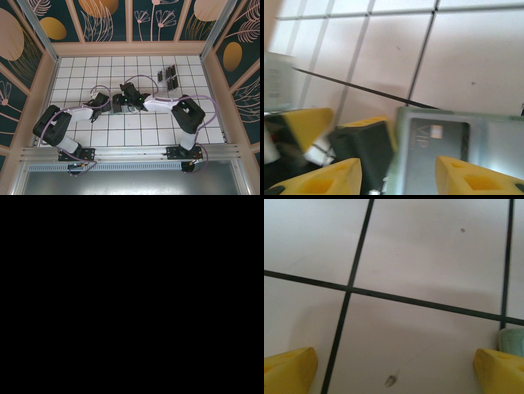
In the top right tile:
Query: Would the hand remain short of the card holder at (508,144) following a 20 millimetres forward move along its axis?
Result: Yes
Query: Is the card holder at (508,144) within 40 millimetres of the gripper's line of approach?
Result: No
